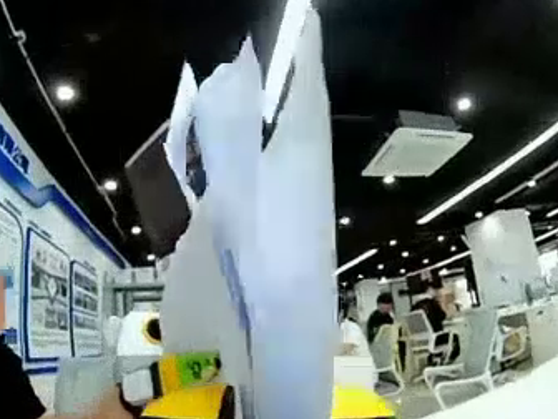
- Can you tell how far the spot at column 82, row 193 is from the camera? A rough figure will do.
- 383 cm
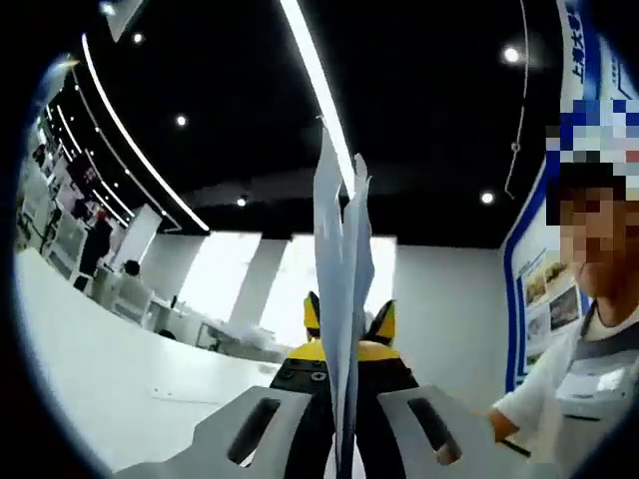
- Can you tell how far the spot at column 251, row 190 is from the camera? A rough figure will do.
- 312 cm
